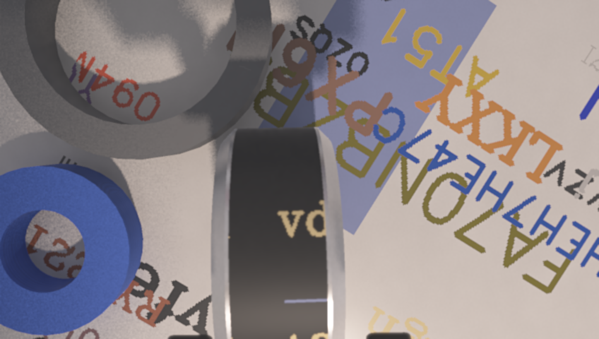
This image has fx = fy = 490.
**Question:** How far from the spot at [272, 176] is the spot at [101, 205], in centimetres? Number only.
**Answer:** 8.7

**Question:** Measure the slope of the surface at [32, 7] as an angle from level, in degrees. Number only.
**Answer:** 90

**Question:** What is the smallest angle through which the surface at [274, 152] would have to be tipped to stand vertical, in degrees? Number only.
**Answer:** 35

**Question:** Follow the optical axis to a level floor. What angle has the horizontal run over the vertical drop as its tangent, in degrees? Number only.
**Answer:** 4

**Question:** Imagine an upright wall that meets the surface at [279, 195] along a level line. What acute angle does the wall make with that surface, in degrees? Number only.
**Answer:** 58

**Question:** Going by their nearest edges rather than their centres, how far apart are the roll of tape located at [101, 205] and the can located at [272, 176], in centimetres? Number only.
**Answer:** 4.0

